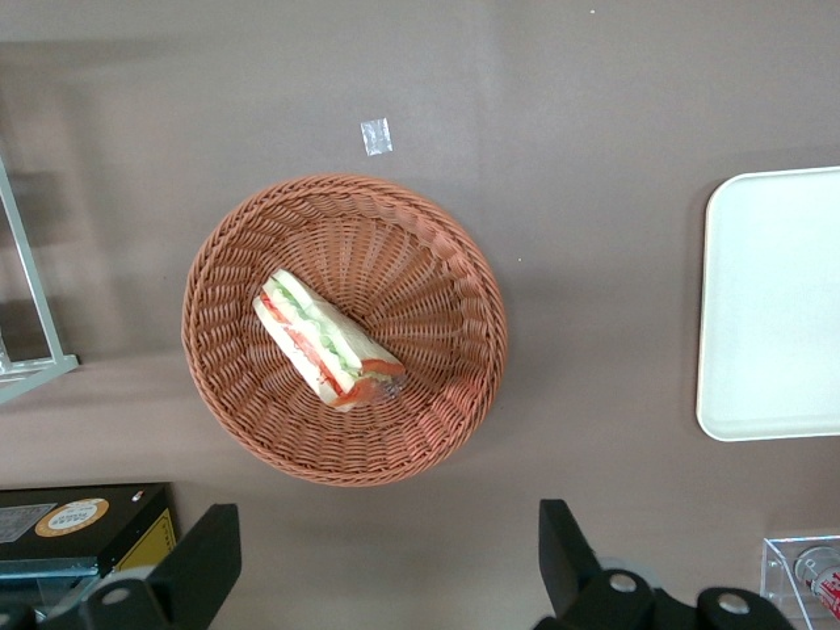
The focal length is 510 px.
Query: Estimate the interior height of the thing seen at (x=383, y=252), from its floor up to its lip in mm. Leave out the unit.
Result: 45
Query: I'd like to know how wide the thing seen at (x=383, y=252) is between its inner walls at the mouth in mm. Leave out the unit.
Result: 275
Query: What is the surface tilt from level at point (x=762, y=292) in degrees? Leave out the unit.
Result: 0
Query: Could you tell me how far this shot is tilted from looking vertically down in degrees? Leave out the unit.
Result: 13
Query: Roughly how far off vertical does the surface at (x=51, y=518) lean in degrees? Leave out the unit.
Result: 1
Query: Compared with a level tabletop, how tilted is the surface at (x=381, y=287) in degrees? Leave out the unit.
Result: 0
